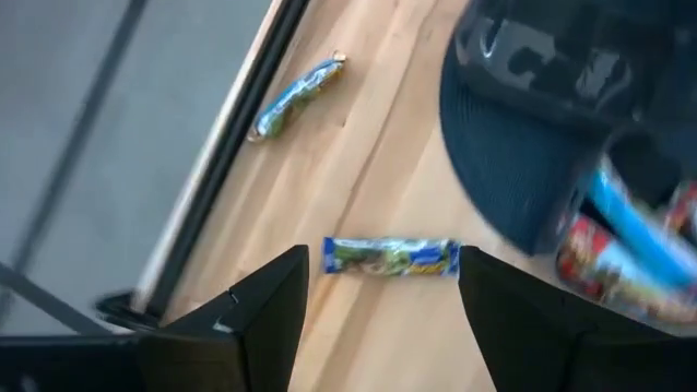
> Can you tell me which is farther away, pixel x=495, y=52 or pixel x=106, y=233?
pixel x=106, y=233
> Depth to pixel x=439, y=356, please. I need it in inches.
13 inches
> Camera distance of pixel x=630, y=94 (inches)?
13 inches
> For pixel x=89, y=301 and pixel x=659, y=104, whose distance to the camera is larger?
pixel x=89, y=301
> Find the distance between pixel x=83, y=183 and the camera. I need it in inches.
56 inches
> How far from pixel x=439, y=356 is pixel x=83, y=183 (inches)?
63 inches
